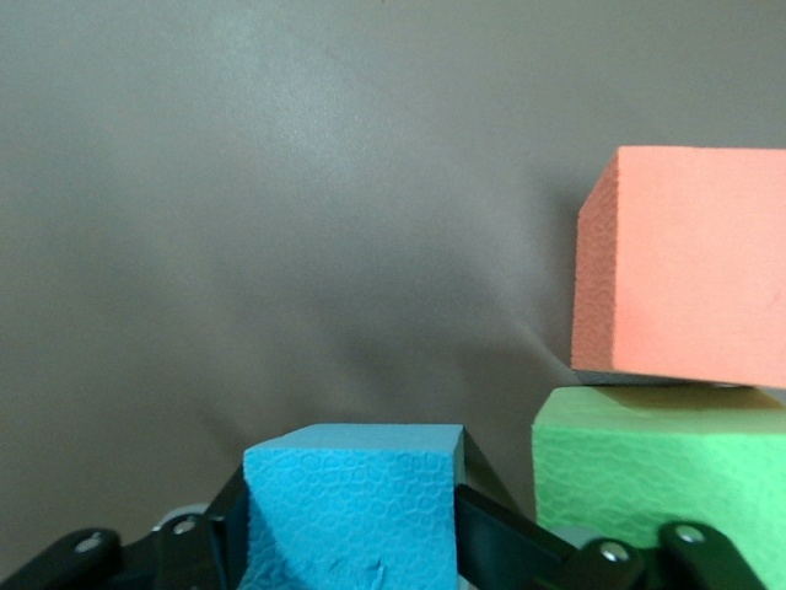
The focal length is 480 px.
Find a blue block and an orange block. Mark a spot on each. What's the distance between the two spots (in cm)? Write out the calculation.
Blue block: pixel (350, 510), depth ~ 12.3 cm
Orange block: pixel (680, 257), depth ~ 11.6 cm
Difference in the image plane ~ 10.5 cm
Depth difference = 12.3 - 11.6 = 0.7 cm
Distance = sqrt(difference in the image plane**2 + depth difference**2) = sqrt(10.5**2 + 0.7**2) = 10.5 cm
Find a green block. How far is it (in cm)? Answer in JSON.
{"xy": [631, 460], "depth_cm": 11.1}
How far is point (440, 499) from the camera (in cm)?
12.0
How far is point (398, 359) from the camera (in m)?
0.186
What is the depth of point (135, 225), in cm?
21.9
